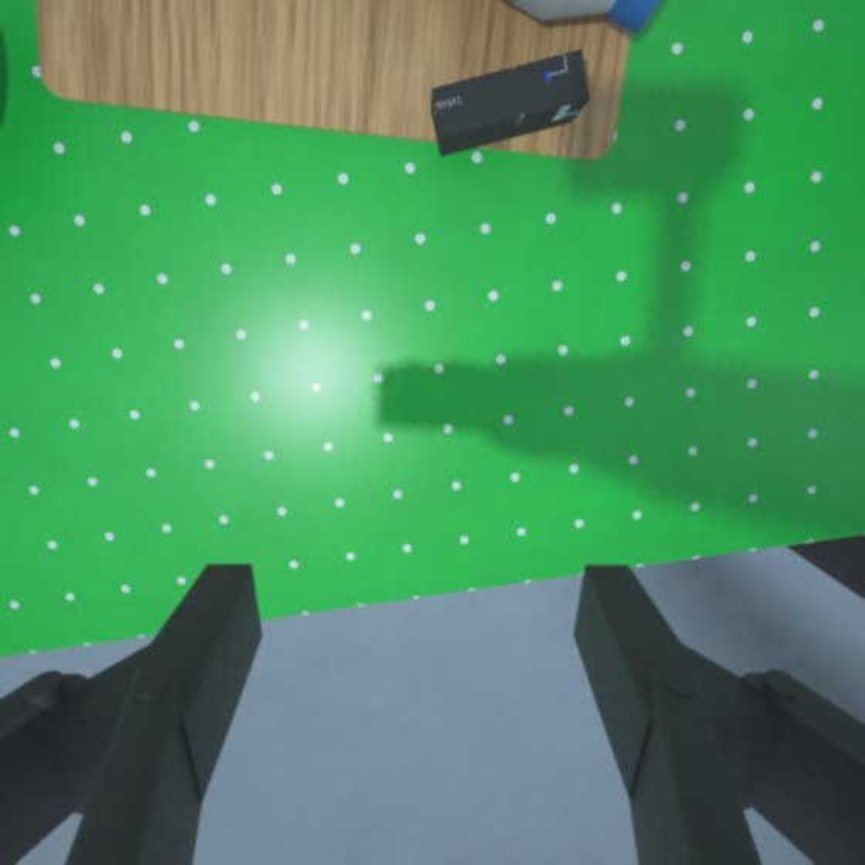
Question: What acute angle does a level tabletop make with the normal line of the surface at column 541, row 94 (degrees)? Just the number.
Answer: 90

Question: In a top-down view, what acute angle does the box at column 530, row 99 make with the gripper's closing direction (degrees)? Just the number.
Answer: 14

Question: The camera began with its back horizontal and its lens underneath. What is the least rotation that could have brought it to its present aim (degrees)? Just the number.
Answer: 14

